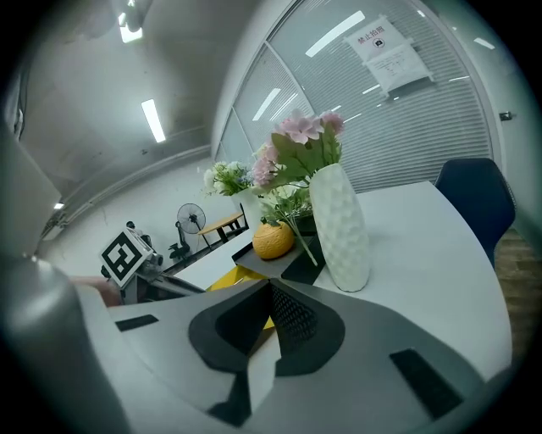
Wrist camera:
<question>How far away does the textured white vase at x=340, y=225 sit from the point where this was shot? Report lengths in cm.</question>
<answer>Roughly 15.0 centimeters from the viewpoint.</answer>
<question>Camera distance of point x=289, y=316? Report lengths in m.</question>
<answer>The depth is 0.075 meters.</answer>
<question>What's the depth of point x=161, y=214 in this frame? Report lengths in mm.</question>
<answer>Depth: 2890 millimeters.</answer>
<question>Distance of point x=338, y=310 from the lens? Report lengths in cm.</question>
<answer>Around 5.4 centimeters.</answer>
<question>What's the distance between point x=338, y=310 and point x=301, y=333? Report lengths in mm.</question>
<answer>My estimate is 30 millimeters.</answer>
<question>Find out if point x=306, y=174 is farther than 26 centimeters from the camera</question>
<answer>nope</answer>
